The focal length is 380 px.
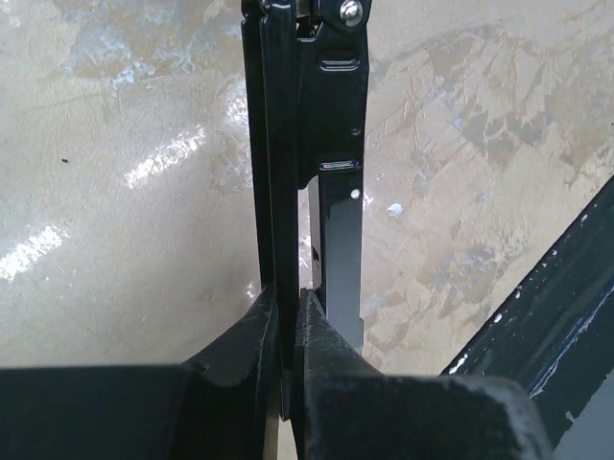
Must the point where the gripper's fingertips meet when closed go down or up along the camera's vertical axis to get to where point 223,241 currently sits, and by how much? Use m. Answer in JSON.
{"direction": "up", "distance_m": 0.020}

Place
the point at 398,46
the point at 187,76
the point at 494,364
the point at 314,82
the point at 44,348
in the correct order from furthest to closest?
the point at 494,364 → the point at 398,46 → the point at 187,76 → the point at 44,348 → the point at 314,82

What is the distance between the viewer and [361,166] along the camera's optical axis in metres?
0.113

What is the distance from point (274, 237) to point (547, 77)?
0.916 ft

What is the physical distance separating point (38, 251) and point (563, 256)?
1.105 feet

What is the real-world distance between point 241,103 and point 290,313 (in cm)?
13.4

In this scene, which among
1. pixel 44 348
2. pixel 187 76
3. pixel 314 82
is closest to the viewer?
pixel 314 82

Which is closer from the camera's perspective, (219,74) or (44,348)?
(44,348)

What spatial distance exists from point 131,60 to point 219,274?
115 mm

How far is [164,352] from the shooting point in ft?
0.618

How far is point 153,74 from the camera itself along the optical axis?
0.185m

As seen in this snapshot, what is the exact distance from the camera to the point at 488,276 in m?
0.262

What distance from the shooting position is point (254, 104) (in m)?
0.102

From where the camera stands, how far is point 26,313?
168 millimetres

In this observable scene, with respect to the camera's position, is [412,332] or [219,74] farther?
[412,332]

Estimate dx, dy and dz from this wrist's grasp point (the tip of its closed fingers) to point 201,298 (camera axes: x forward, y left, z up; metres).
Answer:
(0.046, 0.050, -0.010)

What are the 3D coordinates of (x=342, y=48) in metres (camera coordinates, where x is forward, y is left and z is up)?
(0.098, -0.008, 0.049)

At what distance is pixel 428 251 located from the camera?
0.244m

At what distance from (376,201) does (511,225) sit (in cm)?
11.3

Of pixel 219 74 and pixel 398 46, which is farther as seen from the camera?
pixel 398 46

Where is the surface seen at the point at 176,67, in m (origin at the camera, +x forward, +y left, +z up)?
(0.189, 0.070, 0.084)

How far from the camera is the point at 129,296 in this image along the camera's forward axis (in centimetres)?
18.3

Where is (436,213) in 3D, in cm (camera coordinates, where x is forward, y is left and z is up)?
(24.6, -8.1, 1.3)

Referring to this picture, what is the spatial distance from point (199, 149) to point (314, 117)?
109 mm

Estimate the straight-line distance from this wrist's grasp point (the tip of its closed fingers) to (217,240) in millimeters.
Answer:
68

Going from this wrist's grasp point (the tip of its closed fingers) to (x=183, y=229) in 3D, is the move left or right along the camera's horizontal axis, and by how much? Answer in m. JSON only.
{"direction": "left", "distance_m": 0.058}

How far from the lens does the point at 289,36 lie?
92 millimetres
